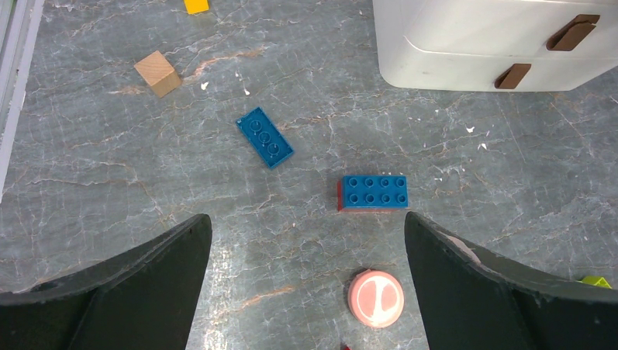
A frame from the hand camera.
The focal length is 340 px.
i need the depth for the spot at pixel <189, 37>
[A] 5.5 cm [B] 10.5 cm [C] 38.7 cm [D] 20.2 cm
C
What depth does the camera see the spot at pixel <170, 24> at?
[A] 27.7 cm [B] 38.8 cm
B
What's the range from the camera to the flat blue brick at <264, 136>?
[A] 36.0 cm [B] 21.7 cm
A
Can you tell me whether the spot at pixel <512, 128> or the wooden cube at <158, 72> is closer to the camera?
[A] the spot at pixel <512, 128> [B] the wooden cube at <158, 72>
B
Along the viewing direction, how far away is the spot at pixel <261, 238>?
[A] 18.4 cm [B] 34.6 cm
B
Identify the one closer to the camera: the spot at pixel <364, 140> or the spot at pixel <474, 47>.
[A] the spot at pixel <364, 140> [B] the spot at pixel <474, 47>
B
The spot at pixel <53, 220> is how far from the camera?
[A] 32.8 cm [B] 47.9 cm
A
